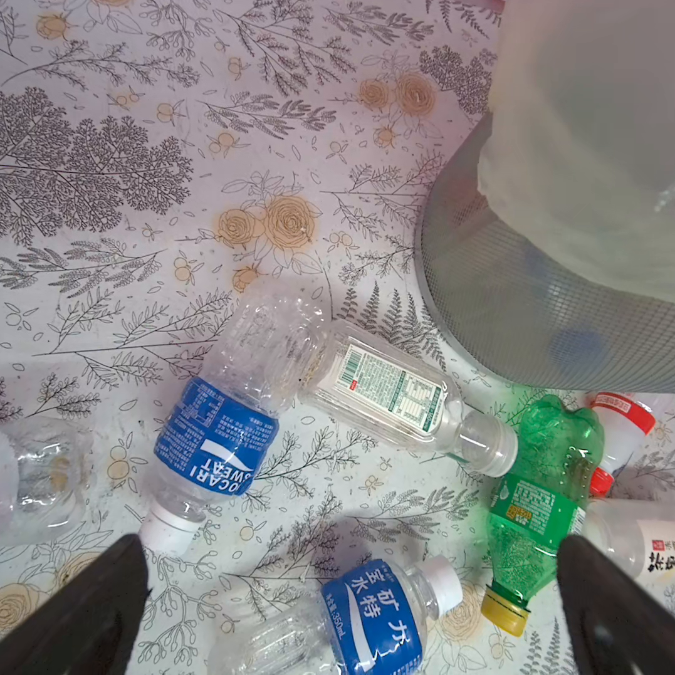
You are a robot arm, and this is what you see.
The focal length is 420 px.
Spin the picture half a turn in its own plane. Which side of the yellow cap at (504, 613) is the blue-labelled bottle at (220, 430) on then, left or right?

right

If I put my fingers on the right side of the blue-labelled bottle at (220, 430), from the camera's view, are they between the blue-labelled bottle at (220, 430) and the green bottle at (538, 504)?

yes

Going from the top of the image toward the bottom, which do you get to later: the yellow cap at (504, 613) or the green bottle at (538, 504)?

the yellow cap

Which of the green bottle at (538, 504) or the yellow cap at (504, 613) sits with a smaller gap to the image's upper border?

the green bottle

